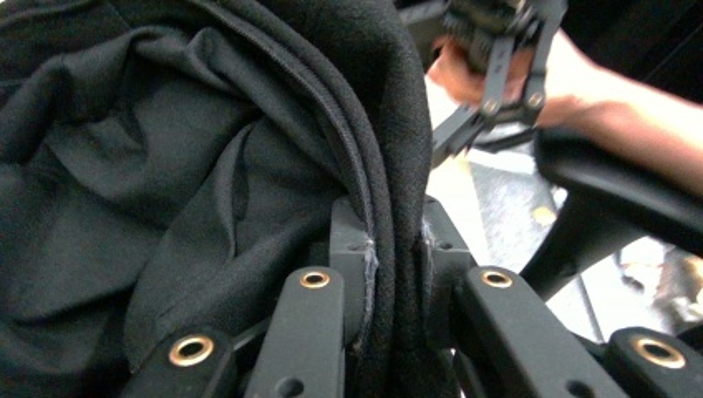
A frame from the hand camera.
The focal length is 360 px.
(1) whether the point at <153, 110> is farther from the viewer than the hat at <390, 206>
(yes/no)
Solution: Yes.
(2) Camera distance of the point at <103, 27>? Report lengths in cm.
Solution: 12.4
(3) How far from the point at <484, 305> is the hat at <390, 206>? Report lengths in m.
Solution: 0.033
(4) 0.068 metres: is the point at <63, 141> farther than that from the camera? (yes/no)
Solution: Yes.
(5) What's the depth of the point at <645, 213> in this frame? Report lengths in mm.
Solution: 308
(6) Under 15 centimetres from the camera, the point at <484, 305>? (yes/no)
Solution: Yes.
